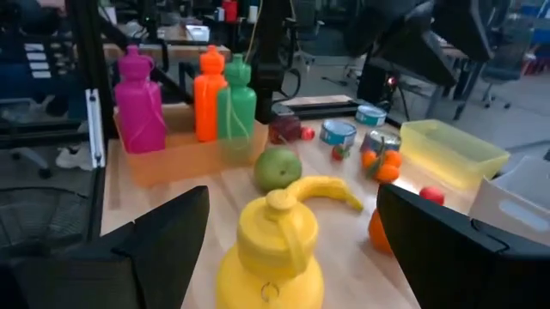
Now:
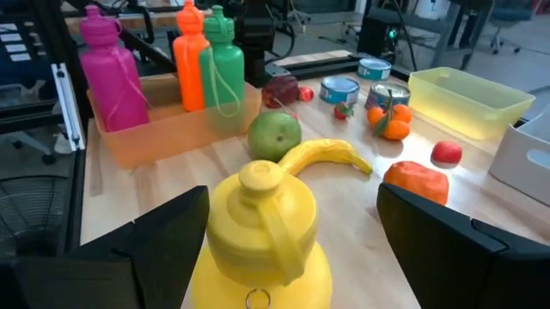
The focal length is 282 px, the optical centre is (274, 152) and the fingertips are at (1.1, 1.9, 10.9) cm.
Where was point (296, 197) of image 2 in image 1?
[304, 217]
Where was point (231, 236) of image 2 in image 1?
[258, 243]
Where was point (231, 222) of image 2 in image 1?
[257, 230]
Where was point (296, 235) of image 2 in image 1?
[303, 242]
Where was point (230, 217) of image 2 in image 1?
[256, 227]
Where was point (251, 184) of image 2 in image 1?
[274, 204]
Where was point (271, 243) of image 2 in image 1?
[286, 246]
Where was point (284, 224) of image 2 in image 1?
[296, 234]
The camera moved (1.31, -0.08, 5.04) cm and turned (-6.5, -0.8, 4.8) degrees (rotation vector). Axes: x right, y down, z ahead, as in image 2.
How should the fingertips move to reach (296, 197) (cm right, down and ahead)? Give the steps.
Match in image 1: (304, 217)
Lens distortion: small, but the point shifts too little to triangulate reliably
Depth by eye ≈ 11.6 cm
Right of the camera = (x − centre x) × depth / focal length = (296 − 274) × 11.6 / 282 = 0.9 cm
Down from the camera = (y − centre y) × depth / focal length = (197 − 152) × 11.6 / 282 = 1.9 cm
From the fingertips = (right, down, depth) − fingertips = (0.9, 1.9, 11.6) − (1.1, 1.9, 10.9) = (-0.2, 0.0, 0.7) cm
Between the fingers? maybe
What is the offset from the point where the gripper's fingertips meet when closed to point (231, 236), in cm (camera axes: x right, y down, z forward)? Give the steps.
Match in image 1: (258, 243)
Lens distortion: small
Without the rotation = (258, 243) rotated by (6.5, 0.8, -4.8) degrees = (268, 210)
Parallax in x = 268 − 231 = 37 px
Pixels from centre = 268 − 274 = -6 px
Depth = (focal length × move right − pixels from centre × move ahead) / parallax = (282 × 1.31 − (-6) × 5.04) / 37 = (369.42 − (-30.24)) / 37 = 399.66 / 37 = 10.8 cm
Right of the camera = (x − centre x) × depth / focal length = (231 − 274) × 10.8 / 282 = -1.6 cm
Down from the camera = (y − centre y) × depth / focal length = (236 − 152) × 10.8 / 282 = 3.2 cm
From the fingertips = (right, down, depth) − fingertips = (-1.6, 3.2, 10.8) − (1.1, 1.9, 10.9) = (-2.7, 1.3, -0.1) cm
Between the fingers? maybe
